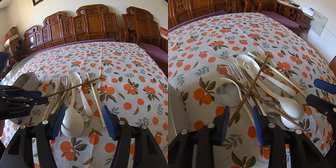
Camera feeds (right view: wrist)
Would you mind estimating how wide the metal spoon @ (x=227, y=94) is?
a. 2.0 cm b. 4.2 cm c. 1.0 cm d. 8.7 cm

b

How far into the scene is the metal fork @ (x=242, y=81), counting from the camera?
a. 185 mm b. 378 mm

a

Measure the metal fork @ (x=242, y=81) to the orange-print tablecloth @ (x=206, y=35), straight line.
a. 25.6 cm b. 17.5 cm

a

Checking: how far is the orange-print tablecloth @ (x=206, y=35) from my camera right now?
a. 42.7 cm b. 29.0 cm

b

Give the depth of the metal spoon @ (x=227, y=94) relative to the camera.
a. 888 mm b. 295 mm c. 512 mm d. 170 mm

d

